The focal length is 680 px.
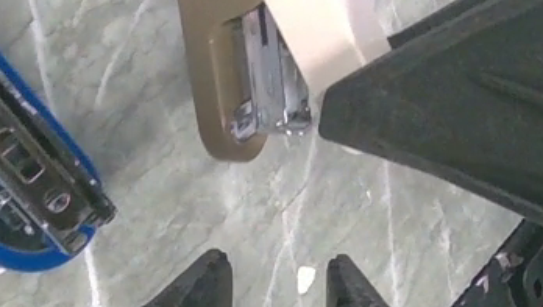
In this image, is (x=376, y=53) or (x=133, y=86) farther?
(x=133, y=86)

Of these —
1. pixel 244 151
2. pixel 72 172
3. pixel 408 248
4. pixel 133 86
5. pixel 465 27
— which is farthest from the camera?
pixel 408 248

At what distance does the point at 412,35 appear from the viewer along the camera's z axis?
0.17 metres

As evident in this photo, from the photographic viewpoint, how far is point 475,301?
318 millimetres

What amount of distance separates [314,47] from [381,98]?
21 mm

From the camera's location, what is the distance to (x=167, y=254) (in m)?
0.21

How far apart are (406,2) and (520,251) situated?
147 millimetres

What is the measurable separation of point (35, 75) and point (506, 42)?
0.12 meters

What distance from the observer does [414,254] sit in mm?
286

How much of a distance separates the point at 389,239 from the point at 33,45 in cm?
15.9

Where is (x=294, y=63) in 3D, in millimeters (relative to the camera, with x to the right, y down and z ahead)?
(6, -22, 165)

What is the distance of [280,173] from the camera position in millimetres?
237

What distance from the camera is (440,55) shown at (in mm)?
133

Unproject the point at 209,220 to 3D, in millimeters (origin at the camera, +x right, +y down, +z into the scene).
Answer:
(-20, 22, 220)

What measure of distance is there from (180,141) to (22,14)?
5.8 centimetres

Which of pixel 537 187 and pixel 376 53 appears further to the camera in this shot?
pixel 376 53

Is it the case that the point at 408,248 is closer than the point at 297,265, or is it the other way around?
the point at 297,265

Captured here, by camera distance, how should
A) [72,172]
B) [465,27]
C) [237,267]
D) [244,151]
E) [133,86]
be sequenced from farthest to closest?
1. [237,267]
2. [133,86]
3. [244,151]
4. [72,172]
5. [465,27]

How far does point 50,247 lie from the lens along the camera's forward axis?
0.584ft

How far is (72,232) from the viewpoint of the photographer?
6.15 inches

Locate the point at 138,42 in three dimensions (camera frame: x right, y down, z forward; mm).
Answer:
(-39, -32, 200)

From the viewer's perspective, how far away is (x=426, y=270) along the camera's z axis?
0.963ft

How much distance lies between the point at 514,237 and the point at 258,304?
0.524 ft
